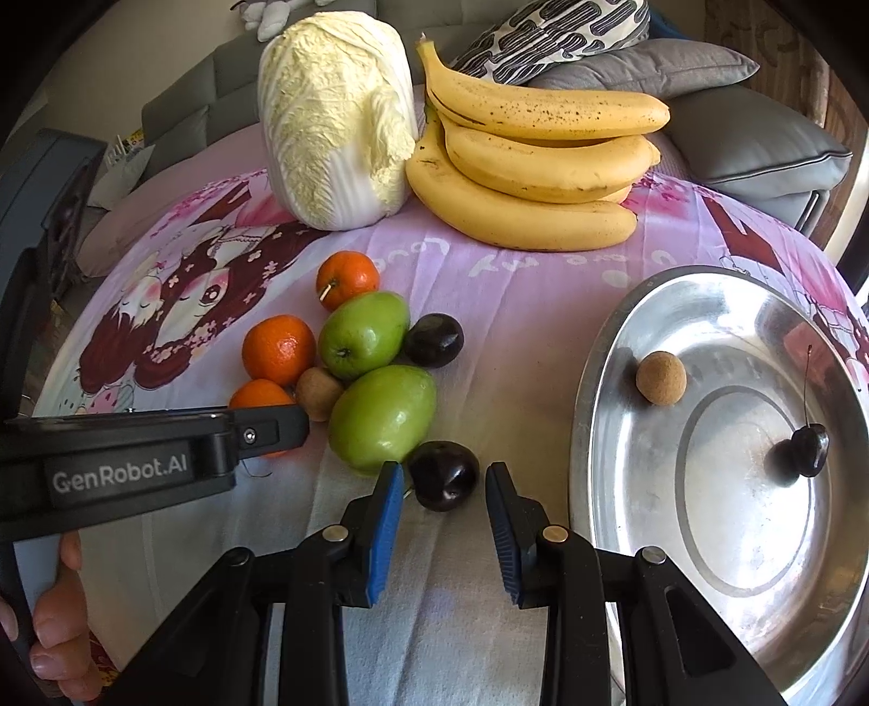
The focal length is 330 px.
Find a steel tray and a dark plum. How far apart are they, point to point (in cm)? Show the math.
Steel tray: pixel (614, 337), depth ≈ 12.3 cm
Dark plum: pixel (444, 476), depth ≈ 12.0 cm
Gap across the image ≈ 8.8 cm
Depth gap = 12.3 - 12.0 = 0.3 cm
Distance = sqrt(gap across the image^2 + depth gap^2) = sqrt(8.8^2 + 0.3^2) = 8.8 cm
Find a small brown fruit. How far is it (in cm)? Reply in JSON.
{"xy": [661, 378], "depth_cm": 12.5}
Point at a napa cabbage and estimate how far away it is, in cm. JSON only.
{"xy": [334, 120], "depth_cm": 13.9}
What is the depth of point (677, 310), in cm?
14.1
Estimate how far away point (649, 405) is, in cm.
13.7
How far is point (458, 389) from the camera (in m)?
0.156
